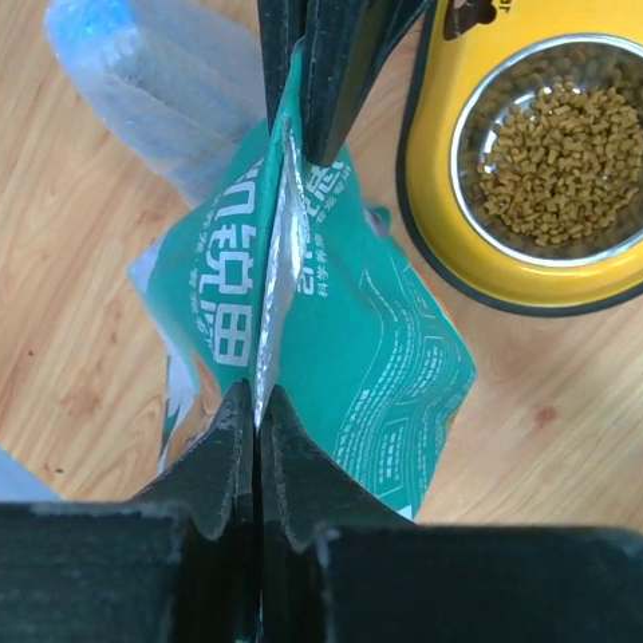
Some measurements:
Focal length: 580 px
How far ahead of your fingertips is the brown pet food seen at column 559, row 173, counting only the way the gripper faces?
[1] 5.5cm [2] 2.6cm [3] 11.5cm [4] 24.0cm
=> 4
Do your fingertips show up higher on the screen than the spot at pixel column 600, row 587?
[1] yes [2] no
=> 1
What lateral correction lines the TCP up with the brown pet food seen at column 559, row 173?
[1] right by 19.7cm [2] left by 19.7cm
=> 1
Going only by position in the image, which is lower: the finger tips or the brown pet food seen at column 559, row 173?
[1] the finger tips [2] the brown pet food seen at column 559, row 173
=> 1
